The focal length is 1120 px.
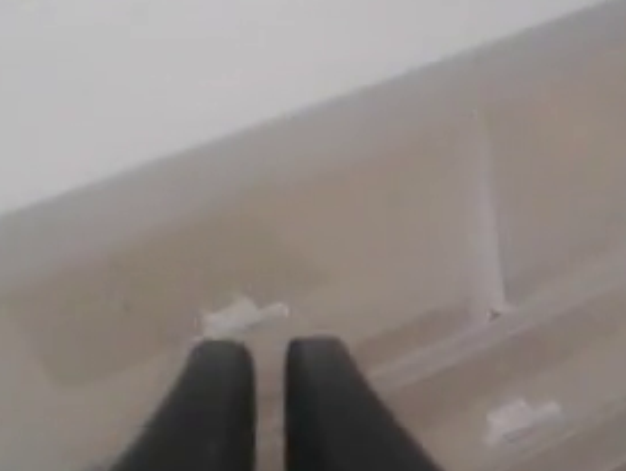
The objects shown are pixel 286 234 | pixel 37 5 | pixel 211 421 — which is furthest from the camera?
pixel 37 5

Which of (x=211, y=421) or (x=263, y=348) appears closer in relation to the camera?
(x=211, y=421)

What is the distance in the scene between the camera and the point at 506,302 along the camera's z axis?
0.414 m

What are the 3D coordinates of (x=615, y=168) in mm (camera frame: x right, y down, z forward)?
(107, -24, 403)

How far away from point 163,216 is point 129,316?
0.045 meters

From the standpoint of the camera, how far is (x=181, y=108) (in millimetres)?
354

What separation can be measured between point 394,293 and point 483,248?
0.117 ft

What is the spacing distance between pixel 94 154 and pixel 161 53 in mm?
94

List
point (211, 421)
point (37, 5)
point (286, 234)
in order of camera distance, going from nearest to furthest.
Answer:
point (211, 421) → point (286, 234) → point (37, 5)

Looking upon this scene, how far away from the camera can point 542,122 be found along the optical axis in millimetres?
375

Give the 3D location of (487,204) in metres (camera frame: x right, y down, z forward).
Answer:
(0.059, -0.011, 0.384)

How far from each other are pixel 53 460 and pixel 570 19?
0.213 m

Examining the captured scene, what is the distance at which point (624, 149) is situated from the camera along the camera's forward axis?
400 mm

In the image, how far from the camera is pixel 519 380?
0.438 m

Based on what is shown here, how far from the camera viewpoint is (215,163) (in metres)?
0.319

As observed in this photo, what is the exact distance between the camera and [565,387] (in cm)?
44.9

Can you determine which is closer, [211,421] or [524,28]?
[211,421]

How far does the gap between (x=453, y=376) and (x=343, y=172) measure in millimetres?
111

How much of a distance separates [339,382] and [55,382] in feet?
0.809

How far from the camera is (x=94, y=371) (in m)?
0.341

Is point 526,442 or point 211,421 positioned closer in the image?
point 211,421

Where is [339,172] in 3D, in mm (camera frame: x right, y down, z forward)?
(8, -19, 344)

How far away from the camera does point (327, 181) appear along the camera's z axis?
347 mm
